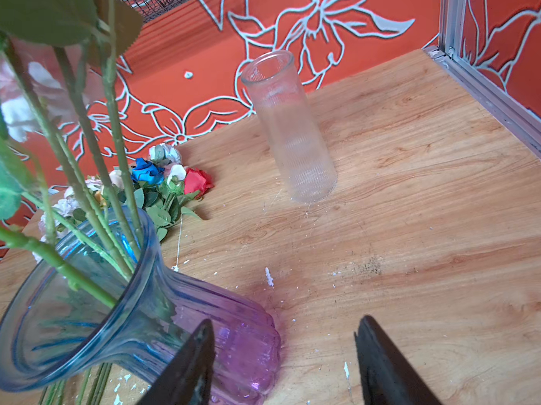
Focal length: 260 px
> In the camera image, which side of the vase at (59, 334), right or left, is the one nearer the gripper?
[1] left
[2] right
[2] right
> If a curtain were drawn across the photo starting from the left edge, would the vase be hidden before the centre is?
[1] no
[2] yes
[2] yes
